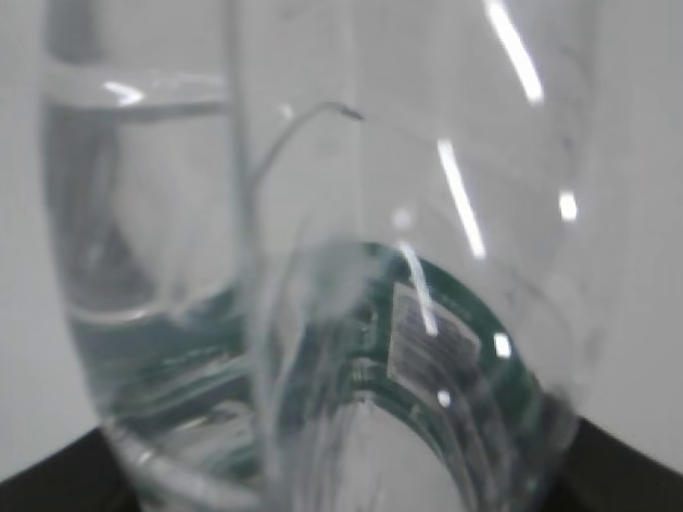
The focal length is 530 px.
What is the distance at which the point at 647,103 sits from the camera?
11.14 inches

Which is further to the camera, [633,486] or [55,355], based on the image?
[55,355]

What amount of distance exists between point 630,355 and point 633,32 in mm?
172

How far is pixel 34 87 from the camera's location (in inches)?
10.13

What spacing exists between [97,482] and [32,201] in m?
0.23

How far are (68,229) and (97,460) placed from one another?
23.1cm

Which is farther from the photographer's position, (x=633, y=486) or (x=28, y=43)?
(x=28, y=43)

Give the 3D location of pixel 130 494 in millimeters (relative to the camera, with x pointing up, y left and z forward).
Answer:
(-28, 25, 64)

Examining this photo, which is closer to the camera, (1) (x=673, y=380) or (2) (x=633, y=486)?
(2) (x=633, y=486)

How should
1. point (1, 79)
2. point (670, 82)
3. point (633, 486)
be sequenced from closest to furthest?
point (633, 486) < point (1, 79) < point (670, 82)

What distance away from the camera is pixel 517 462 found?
8.2cm

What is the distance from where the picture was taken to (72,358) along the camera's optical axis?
0.29 meters

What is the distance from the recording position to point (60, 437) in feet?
0.94

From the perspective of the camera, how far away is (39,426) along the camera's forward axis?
26.9cm

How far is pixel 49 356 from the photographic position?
10.85 inches

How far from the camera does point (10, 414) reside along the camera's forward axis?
0.25m

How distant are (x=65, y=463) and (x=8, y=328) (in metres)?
0.21

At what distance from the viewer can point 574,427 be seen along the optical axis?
8.1 centimetres

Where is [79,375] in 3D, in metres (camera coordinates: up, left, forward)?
(-0.066, 0.145, 0.301)

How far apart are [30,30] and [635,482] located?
296 mm

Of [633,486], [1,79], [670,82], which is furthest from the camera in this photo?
[670,82]

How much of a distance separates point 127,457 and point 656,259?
27.7cm

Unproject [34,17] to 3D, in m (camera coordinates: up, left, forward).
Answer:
(0.115, 0.148, 0.255)
